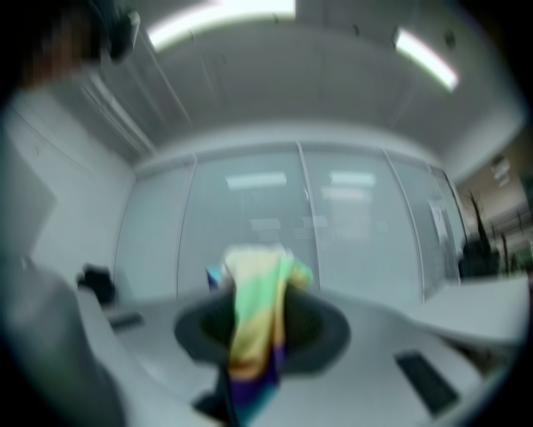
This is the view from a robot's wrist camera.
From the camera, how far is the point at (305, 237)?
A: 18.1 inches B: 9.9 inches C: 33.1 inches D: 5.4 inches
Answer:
C
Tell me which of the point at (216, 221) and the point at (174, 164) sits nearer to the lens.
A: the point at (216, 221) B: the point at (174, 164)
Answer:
A
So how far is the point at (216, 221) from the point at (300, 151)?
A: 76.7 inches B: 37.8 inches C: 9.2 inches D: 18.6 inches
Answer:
B
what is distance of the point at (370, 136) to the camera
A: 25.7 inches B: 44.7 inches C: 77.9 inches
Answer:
B
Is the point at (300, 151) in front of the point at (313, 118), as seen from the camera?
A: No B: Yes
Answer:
B
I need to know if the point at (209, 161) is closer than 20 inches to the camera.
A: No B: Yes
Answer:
A
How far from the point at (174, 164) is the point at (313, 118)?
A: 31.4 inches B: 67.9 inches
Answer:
B
